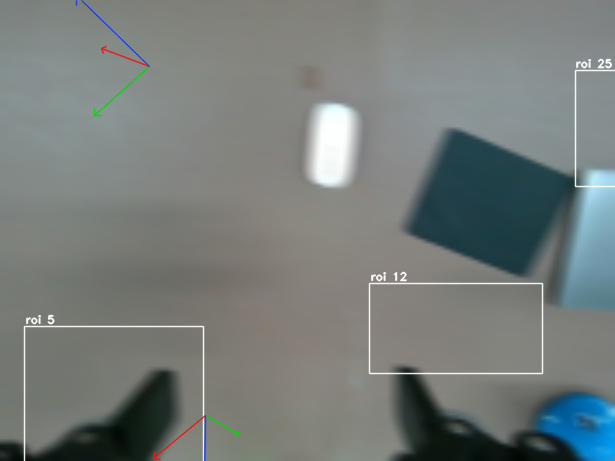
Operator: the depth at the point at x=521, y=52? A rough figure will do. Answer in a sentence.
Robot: The distance from the camera to the point at x=521, y=52 is 0.50 meters.
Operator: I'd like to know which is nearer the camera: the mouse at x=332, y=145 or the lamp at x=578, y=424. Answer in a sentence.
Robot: Between the mouse at x=332, y=145 and the lamp at x=578, y=424, the one that comes first in depth is the mouse.
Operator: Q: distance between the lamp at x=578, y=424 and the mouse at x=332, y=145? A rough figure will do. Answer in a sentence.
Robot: Taking depth into account, the lamp at x=578, y=424 and the mouse at x=332, y=145 are 0.59 meters apart.
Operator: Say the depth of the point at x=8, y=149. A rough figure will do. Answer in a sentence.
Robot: From where the picture was taken, the point at x=8, y=149 is about 0.52 meters away.
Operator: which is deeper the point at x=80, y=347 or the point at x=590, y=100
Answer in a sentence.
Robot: Seen from the camera, of the point at x=80, y=347 and the point at x=590, y=100 the further one is the point at x=80, y=347.
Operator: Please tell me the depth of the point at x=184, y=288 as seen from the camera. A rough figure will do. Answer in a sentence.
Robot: Seen from the camera, the point at x=184, y=288 lies at a depth of 0.57 meters.
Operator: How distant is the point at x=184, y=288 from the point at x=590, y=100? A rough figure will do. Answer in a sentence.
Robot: The distance of the point at x=590, y=100 from the point at x=184, y=288 is about 0.64 meters.
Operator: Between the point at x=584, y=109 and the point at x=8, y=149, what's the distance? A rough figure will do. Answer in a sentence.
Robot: The estimated distance from the point at x=8, y=149 to the point at x=584, y=109 is 0.81 meters.
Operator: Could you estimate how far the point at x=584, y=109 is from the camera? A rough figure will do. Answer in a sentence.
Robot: The estimated depth of the point at x=584, y=109 from the camera is 0.51 meters.
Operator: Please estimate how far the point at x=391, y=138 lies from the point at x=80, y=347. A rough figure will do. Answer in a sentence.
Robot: The straight-line distance between the point at x=391, y=138 and the point at x=80, y=347 is 0.58 meters.
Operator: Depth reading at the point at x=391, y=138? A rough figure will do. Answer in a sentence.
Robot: The range from the camera to the point at x=391, y=138 is 0.52 meters.
